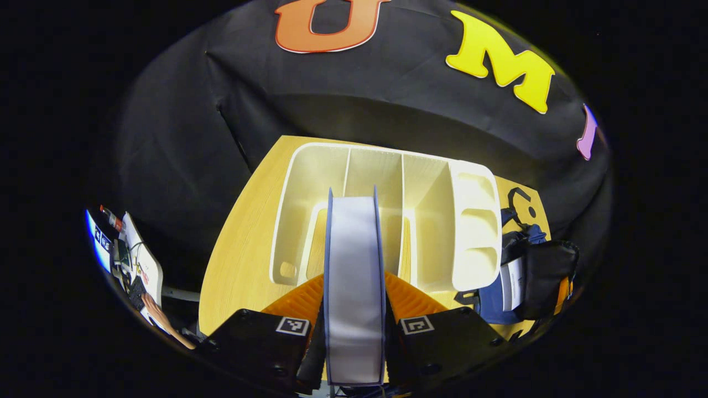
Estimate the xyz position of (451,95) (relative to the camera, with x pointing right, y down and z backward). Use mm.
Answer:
(244, -298, -309)

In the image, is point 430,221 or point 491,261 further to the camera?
point 430,221

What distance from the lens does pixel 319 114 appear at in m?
0.44

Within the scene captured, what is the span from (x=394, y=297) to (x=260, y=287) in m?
0.31

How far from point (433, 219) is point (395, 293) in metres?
0.24

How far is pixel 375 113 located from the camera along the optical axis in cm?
41.2

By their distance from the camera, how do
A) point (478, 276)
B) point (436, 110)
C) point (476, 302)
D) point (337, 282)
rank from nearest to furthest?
point (337, 282)
point (478, 276)
point (476, 302)
point (436, 110)

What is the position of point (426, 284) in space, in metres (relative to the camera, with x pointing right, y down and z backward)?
(0.140, 0.182, -0.282)

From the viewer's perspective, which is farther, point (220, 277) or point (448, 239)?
point (220, 277)

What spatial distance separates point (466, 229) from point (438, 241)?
0.06 m

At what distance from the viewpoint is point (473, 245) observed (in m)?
0.21

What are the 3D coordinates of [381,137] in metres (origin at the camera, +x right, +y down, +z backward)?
(0.083, -0.216, -0.483)

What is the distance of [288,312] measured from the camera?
0.08 meters

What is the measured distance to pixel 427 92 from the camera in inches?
12.67

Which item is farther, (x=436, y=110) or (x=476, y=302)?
(x=436, y=110)

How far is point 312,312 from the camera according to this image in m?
0.08

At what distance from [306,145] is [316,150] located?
0.056 feet

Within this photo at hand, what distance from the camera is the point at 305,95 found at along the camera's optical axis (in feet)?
1.26

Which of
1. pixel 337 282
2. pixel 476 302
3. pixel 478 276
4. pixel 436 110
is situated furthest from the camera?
pixel 436 110

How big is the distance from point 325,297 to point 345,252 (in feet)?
0.13

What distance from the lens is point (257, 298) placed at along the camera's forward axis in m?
0.27

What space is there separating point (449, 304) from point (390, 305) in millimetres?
326

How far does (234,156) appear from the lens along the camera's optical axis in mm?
595
